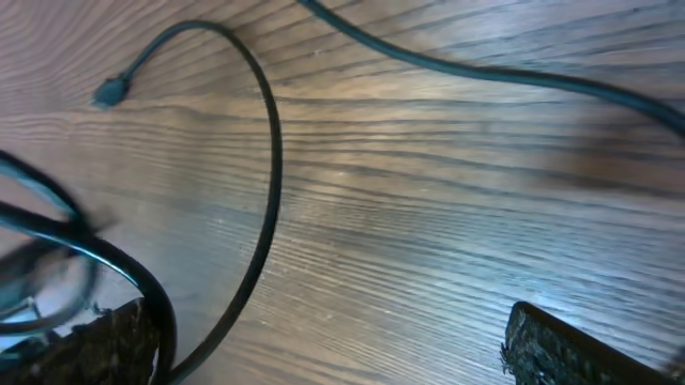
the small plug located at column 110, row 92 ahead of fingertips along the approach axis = 7.5in
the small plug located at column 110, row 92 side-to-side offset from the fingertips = 6.7in left
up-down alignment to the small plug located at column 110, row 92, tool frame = 1.2in up
